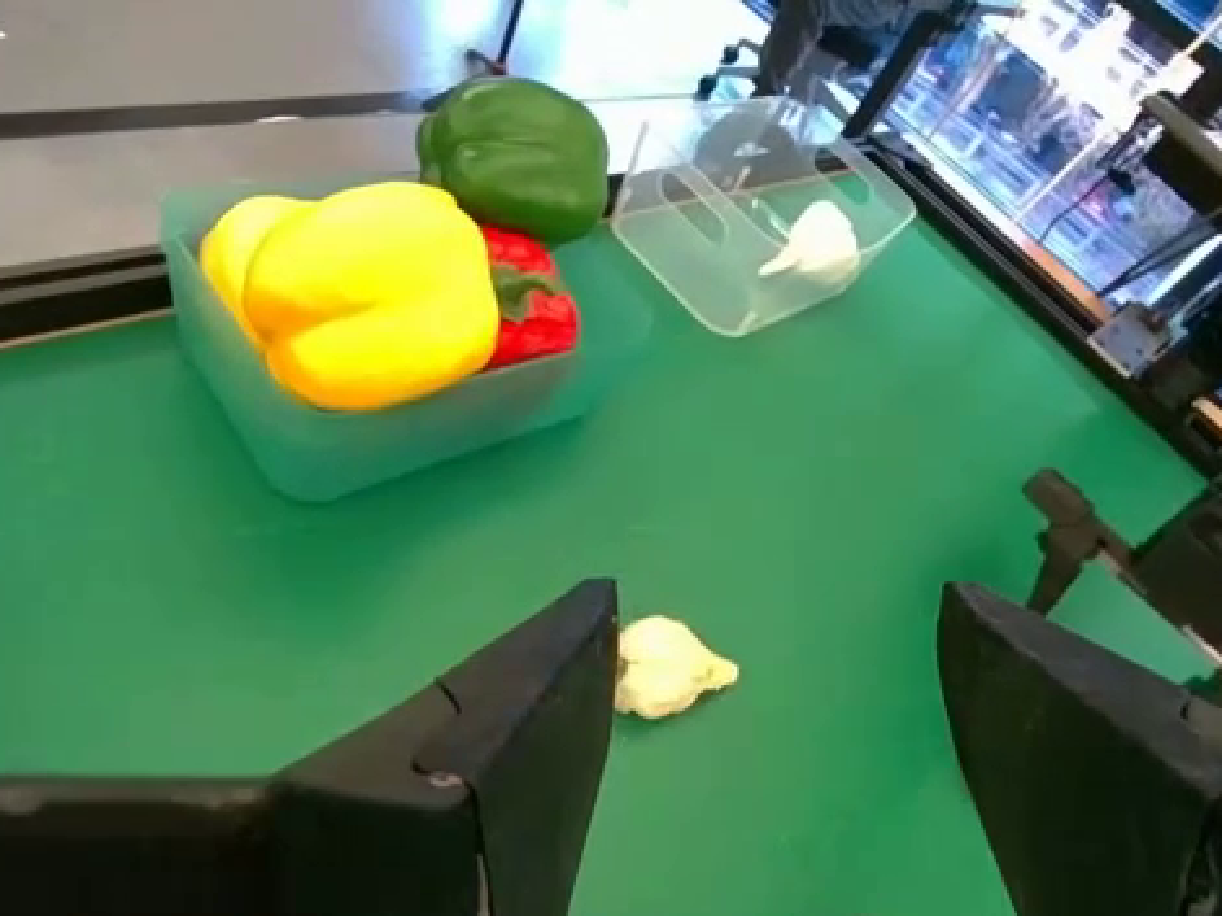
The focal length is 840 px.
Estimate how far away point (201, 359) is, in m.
0.347
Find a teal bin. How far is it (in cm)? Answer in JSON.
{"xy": [325, 452], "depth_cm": 32.1}
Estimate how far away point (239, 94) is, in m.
1.818
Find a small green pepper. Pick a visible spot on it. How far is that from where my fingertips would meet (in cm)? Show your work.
Where the fingertips would meet: at (755, 622), depth ~ 11.0 cm
Small green pepper: at (509, 141), depth ~ 36.8 cm
Ahead = object depth - fingertip depth = 36.8 - 11.0 = 25.8 cm
Right of the fingertips ~ -8.4 cm
Down from the fingertips ~ -16.6 cm
Straight-line distance = sqrt(ahead**2 + right**2 + down**2) = sqrt(25.8**2 + (-8.4)**2 + (-16.6)**2) = 31.8 cm
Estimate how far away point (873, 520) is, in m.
0.503
